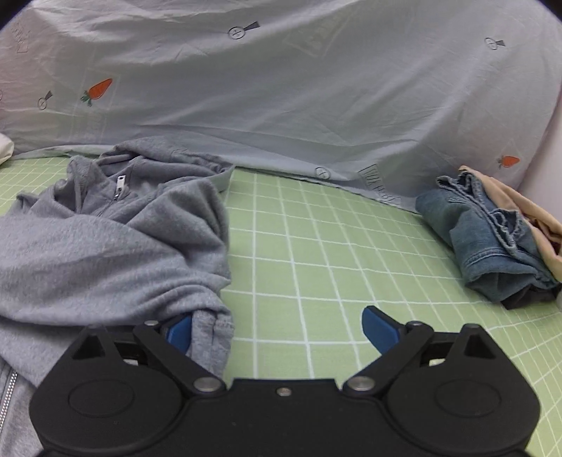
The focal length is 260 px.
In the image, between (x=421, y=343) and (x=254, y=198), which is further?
(x=254, y=198)

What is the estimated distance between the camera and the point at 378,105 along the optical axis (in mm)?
387

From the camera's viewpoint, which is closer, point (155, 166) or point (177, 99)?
point (155, 166)

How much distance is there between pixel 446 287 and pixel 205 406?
32.2 centimetres

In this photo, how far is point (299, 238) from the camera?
0.296 m

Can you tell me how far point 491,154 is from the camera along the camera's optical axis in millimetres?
401

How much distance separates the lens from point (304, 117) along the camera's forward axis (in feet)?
1.361

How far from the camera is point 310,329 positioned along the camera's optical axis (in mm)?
194

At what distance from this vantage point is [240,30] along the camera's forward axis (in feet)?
1.030

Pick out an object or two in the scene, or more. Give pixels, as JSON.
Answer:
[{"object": "beige garment", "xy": [527, 204]}]

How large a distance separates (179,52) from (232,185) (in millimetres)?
253

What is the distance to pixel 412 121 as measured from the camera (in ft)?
1.274

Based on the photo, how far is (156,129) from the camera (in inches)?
15.64

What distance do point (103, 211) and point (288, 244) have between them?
203 millimetres

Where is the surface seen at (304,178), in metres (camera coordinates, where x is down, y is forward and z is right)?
(-0.114, 0.450, 0.030)

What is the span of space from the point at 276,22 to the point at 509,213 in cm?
45.2

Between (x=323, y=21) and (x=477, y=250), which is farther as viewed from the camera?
(x=323, y=21)

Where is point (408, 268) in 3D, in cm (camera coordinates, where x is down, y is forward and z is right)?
(3.1, 29.7, 15.0)
